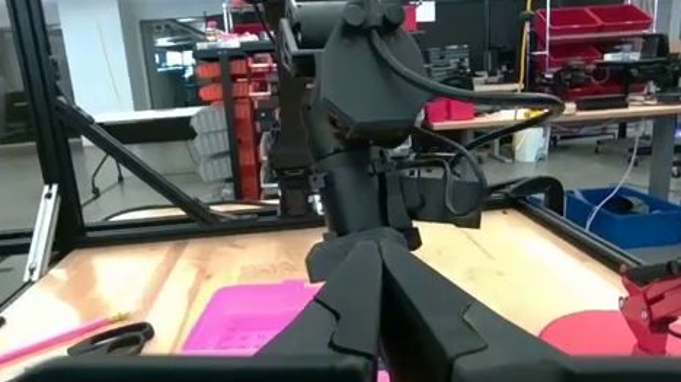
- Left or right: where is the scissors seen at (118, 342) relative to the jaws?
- For the scissors seen at (118, 342), it's left.
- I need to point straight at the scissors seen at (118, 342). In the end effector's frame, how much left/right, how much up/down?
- You'd move 22.1 cm to the left and 26.1 cm down.
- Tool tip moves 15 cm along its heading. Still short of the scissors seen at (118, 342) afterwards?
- yep
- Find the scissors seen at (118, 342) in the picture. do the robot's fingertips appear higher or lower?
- In the picture, the robot's fingertips appear higher than the scissors seen at (118, 342).
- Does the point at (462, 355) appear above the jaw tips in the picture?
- Nope.
